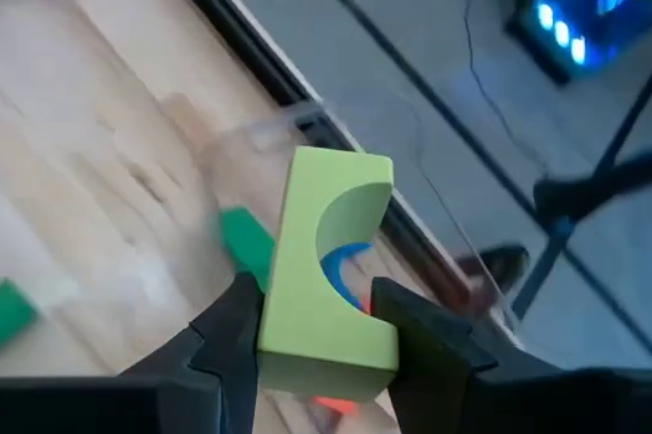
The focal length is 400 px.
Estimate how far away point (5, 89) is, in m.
0.290
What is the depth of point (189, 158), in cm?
32.5
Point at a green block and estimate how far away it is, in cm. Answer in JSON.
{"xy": [328, 347], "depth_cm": 8.3}
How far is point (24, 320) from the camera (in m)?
0.229
